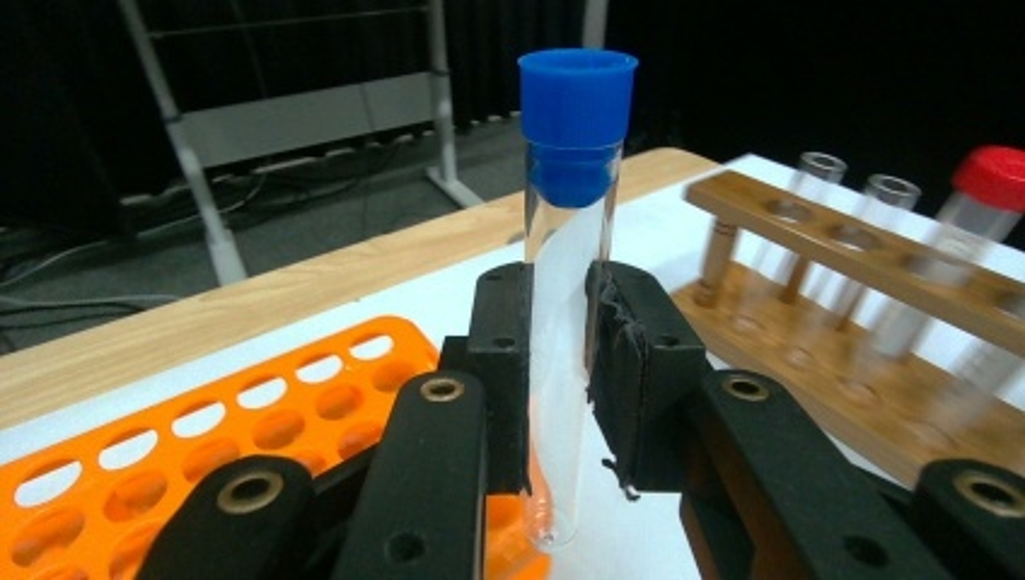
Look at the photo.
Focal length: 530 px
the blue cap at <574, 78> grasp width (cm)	1.3
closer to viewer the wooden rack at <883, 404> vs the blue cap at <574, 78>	blue cap
